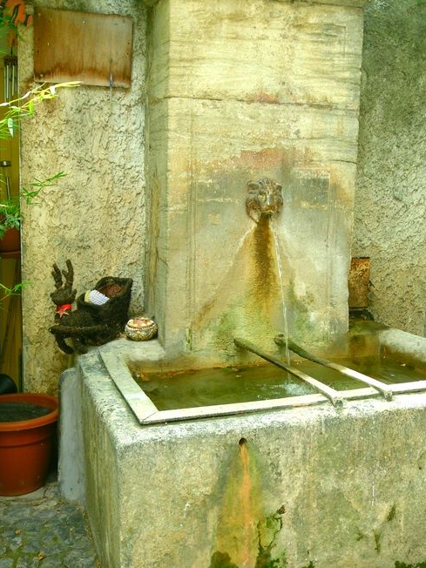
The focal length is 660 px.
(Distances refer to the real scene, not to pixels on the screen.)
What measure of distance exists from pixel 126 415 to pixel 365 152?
2.46m

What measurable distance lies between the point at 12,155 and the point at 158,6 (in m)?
1.38

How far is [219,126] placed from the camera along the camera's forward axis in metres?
3.39

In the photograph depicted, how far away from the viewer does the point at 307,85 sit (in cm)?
351

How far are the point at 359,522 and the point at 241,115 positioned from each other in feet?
6.64

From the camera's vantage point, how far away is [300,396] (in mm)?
2750

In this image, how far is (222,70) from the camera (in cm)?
336

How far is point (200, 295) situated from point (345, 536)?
1379 millimetres

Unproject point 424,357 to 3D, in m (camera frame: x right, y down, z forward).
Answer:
(1.11, 0.39, 3.48)

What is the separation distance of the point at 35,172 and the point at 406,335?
2247 mm

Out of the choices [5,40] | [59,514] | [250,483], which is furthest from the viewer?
[5,40]

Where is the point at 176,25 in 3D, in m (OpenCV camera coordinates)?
(-0.18, -1.28, 3.26)

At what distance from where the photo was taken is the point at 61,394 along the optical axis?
341 cm

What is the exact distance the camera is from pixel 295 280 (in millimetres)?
3632

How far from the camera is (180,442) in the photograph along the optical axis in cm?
239

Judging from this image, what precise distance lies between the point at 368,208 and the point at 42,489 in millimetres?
2552

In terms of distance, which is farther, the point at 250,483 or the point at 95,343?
the point at 95,343

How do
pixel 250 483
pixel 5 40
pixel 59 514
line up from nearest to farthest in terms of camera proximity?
pixel 250 483 < pixel 59 514 < pixel 5 40

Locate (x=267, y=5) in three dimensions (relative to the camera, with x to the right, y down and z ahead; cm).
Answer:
(28, -144, 339)

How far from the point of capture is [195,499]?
2.43 m

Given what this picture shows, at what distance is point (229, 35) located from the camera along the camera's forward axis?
3357mm

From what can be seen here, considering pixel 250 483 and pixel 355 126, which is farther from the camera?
pixel 355 126

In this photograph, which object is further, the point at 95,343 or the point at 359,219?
the point at 359,219
